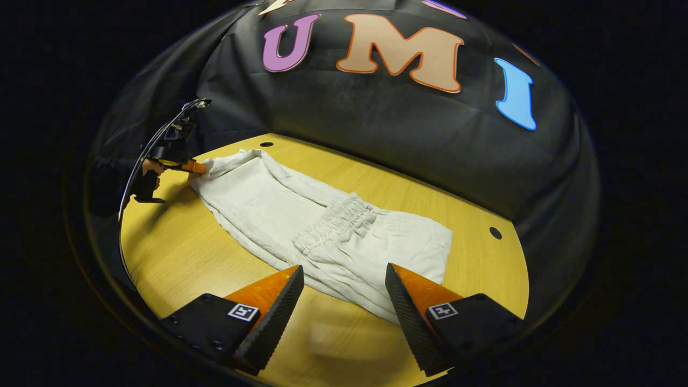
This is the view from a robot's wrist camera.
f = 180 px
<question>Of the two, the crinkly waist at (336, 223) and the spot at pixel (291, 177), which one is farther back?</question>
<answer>The spot at pixel (291, 177).</answer>
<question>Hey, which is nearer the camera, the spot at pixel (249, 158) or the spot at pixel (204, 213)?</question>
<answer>Should be the spot at pixel (204, 213).</answer>
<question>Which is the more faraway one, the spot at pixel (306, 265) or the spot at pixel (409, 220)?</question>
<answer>The spot at pixel (409, 220) is the more distant one.</answer>
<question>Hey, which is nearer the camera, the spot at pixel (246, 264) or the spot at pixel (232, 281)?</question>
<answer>That's the spot at pixel (232, 281).</answer>
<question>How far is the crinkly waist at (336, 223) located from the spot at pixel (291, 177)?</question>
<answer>That's roughly 21.8 cm.</answer>
